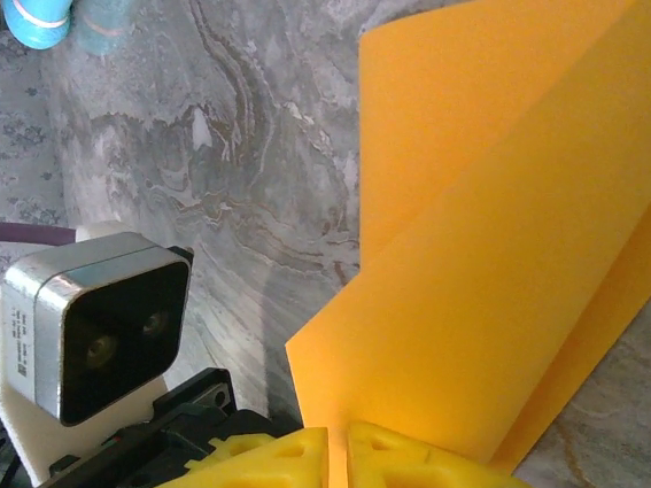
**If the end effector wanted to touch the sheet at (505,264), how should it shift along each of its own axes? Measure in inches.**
right 1.1, up 1.6 and back 0.0

